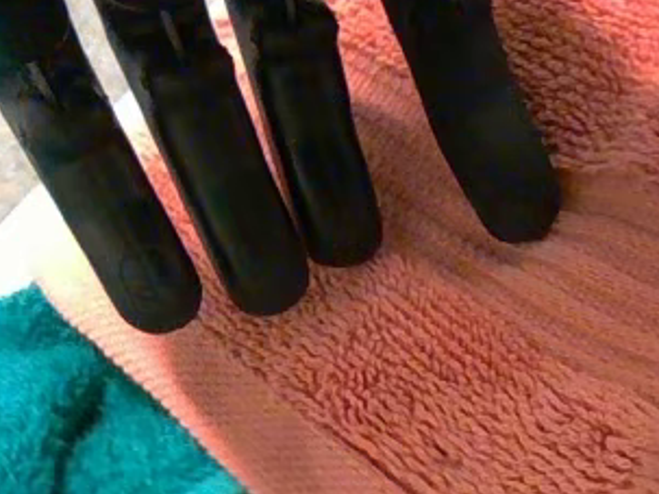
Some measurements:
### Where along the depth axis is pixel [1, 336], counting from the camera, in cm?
18.0

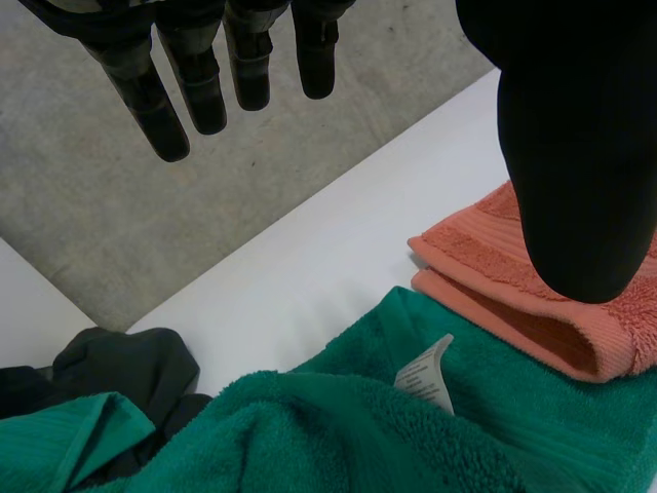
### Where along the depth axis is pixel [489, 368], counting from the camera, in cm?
22.1

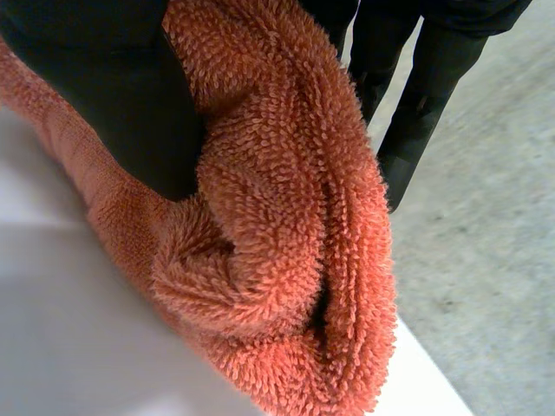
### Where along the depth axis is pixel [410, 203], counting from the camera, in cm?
57.9

